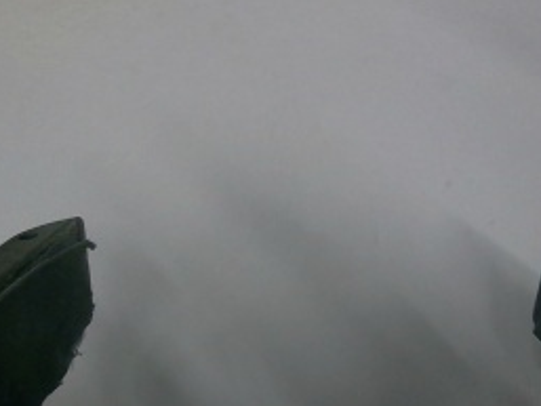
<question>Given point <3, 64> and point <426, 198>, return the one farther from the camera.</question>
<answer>Point <3, 64></answer>
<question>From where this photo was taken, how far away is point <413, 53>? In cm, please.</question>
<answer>16.7 cm</answer>
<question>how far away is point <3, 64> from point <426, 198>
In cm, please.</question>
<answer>15.0 cm</answer>
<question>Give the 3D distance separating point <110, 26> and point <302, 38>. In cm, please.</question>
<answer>7.2 cm</answer>
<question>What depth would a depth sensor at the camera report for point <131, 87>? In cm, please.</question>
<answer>15.5 cm</answer>
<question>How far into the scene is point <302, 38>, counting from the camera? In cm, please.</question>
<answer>17.0 cm</answer>
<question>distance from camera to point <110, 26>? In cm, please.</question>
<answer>17.1 cm</answer>
